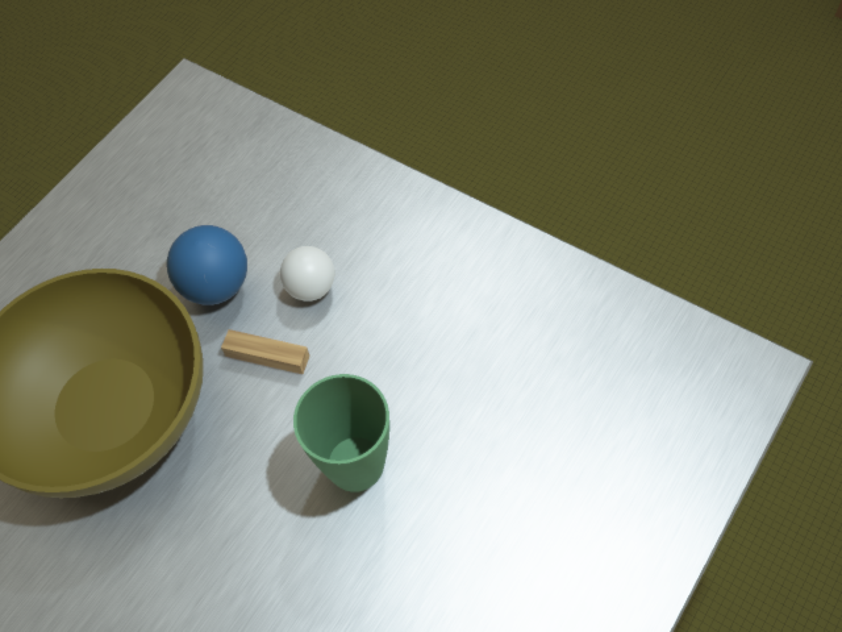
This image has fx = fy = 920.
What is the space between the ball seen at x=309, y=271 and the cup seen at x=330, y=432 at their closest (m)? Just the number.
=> 0.108
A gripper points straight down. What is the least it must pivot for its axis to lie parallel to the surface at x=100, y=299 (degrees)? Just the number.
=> 34
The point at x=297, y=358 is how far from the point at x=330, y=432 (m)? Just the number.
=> 0.070
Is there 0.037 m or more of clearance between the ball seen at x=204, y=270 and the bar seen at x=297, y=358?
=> No.
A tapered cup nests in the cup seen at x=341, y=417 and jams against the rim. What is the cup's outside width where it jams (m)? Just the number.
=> 0.058
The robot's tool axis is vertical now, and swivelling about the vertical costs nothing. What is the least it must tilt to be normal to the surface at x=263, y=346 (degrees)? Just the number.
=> 0
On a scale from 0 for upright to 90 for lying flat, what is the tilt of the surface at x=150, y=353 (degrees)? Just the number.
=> 63
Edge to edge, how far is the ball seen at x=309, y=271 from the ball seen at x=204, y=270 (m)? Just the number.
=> 0.026
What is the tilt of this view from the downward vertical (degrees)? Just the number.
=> 30
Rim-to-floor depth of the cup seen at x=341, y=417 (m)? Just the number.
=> 0.081
